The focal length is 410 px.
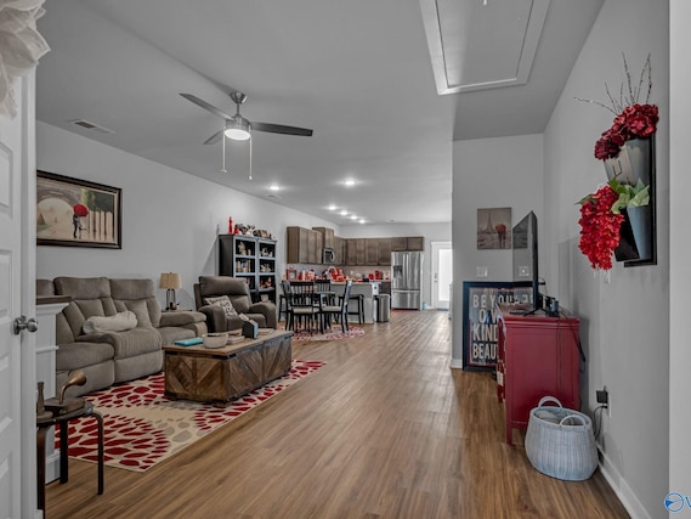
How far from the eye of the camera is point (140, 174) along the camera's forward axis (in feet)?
18.3

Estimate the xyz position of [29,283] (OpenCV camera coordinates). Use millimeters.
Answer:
(-1046, 81, 1357)

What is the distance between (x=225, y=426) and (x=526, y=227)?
2.72 m

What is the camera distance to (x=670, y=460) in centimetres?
111

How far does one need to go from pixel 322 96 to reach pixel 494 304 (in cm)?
286

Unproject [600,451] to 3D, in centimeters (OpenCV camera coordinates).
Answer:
(150, 113, 238)

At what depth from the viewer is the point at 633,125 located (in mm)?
1667

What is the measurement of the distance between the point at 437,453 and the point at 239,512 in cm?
123

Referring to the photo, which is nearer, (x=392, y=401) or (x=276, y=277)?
(x=392, y=401)

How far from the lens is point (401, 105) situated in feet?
12.3

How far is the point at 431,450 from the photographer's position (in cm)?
258

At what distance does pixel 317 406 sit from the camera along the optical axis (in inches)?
135

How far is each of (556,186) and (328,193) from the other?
496 cm

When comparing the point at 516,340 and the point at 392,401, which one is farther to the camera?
the point at 392,401

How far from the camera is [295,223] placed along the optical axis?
1026 cm

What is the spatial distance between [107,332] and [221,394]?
1.65 metres

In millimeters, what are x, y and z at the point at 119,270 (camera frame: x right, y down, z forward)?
(-2899, 141, 5242)

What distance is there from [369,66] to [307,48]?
0.50 metres

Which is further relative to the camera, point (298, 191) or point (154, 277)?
point (298, 191)

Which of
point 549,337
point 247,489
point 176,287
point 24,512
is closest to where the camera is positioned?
point 24,512

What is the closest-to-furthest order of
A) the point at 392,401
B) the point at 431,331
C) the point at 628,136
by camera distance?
1. the point at 628,136
2. the point at 392,401
3. the point at 431,331

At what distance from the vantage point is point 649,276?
1721mm

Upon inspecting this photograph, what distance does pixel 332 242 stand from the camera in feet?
38.5
